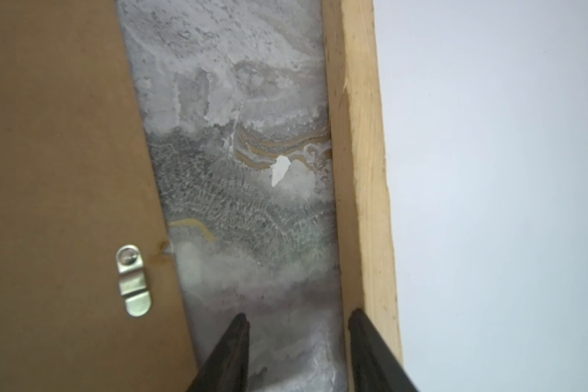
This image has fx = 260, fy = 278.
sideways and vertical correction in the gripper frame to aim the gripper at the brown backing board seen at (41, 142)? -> Left by 8.8 cm, then up by 5.9 cm.
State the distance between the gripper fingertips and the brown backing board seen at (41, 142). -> 10.9 cm.
